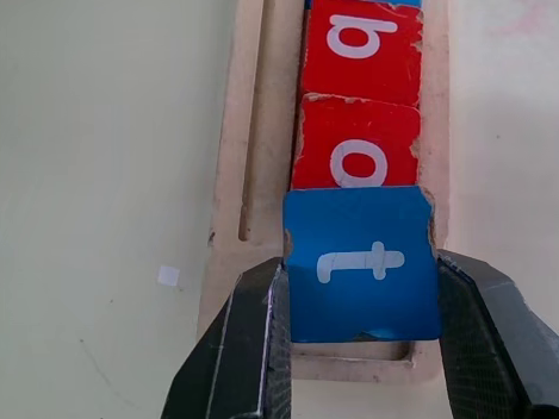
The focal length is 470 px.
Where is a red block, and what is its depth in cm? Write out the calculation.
Pixel: (364, 44)
Endpoints: (307, 42), (421, 56)
Size in pixels = √((421 - 307)² + (56 - 42)²) = 115 px
Physical size ≈ 3.0 cm
Depth = focal length × physical size / size in pixels = 470 × 3.0 / 115 = 12.3 cm
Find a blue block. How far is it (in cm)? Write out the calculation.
Pixel: (361, 264)
Endpoints: (357, 188), (365, 337)
Size in pixels = √((365 - 357)² + (337 - 188)²) = 149 px
Physical size ≈ 3.0 cm
Depth = focal length × physical size / size in pixels = 470 × 3.0 / 149 = 9.5 cm
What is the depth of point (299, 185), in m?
0.11
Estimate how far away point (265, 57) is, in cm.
12.7
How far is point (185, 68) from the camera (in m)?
0.13
